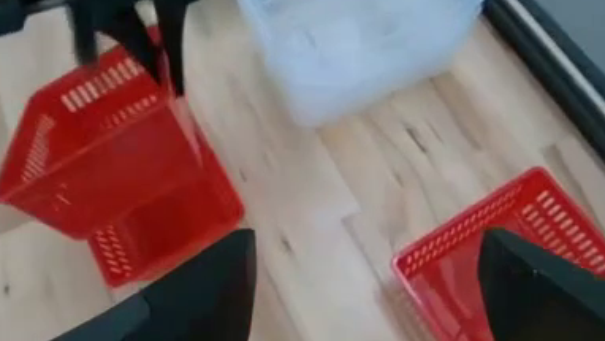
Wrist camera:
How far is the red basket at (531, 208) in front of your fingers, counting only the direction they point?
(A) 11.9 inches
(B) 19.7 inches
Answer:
(A)
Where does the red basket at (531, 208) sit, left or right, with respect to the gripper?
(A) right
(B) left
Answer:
(A)
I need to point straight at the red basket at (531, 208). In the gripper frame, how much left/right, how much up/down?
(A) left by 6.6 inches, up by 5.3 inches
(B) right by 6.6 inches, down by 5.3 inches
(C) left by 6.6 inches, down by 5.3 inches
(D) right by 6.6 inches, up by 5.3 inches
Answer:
(B)
